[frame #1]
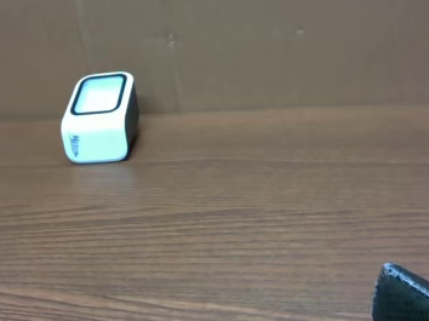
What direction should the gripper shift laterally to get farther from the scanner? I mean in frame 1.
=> right
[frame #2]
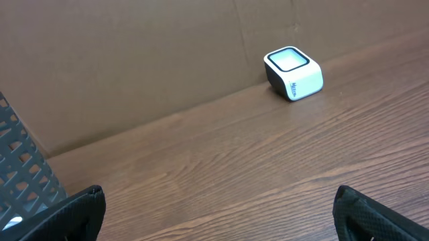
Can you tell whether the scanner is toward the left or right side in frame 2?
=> right
